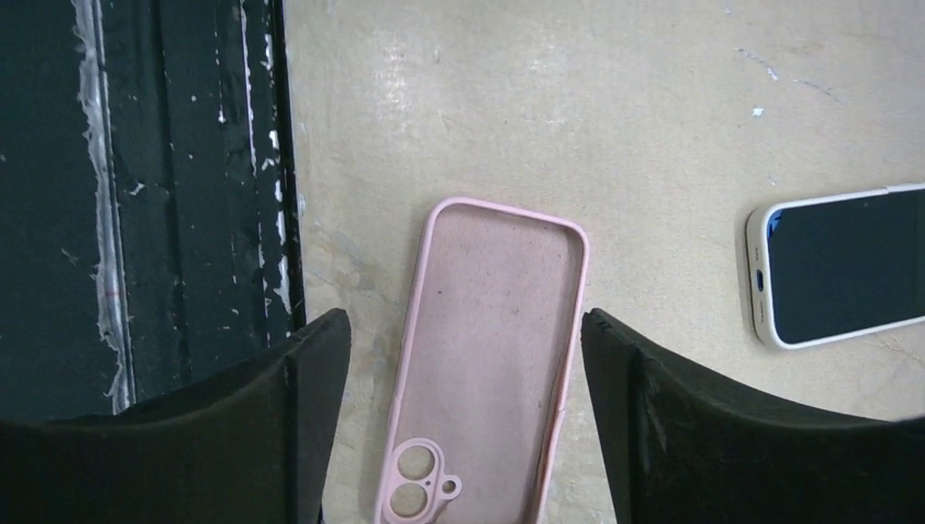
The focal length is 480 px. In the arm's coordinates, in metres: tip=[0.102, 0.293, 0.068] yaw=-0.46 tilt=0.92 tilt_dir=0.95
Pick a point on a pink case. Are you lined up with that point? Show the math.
Pink case: pixel (502, 261)
Spot straight below the gripper: (438, 305)
Offset right in the picture ~ 0.030 m
Offset up in the picture ~ 0.019 m
Picture right, in the arm's axes = (cos(yaw), sin(yaw)) = (cos(-0.46), sin(-0.46)) = (0.896, -0.444)
Picture up, in the arm's axes = (-sin(yaw), cos(yaw)) = (0.444, 0.896)
Move = offset right * picture right + offset up * picture up = 0.030 * (0.896, -0.444) + 0.019 * (0.444, 0.896) = (0.035, 0.004) m
Target = tip + move = (0.102, 0.293) + (0.035, 0.004) = (0.137, 0.297) m
Length of the move = sqrt(0.035**2 + 0.004**2) = 0.035 m
Lined up (within 0.02 m)? 0.035 >= 0.02, so no
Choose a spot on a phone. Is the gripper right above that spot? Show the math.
Phone: pixel (837, 246)
Spot straight below the gripper: (438, 305)
Offset right in the picture ~ 0.207 m
Offset up in the picture ~ 0.028 m
Picture right, in the arm's axes = (cos(yaw), sin(yaw)) = (cos(-0.46), sin(-0.46)) = (0.896, -0.444)
Picture up, in the arm's axes = (-sin(yaw), cos(yaw)) = (0.444, 0.896)
Move = offset right * picture right + offset up * picture up = 0.207 * (0.896, -0.444) + 0.028 * (0.444, 0.896) = (0.198, -0.067) m
Target = tip + move = (0.102, 0.293) + (0.198, -0.067) = (0.300, 0.226) m
Length of the move = sqrt(0.198**2 + (-0.067)**2) = 0.209 m
Lined up (within 0.02 m)? 0.209 >= 0.02, so no
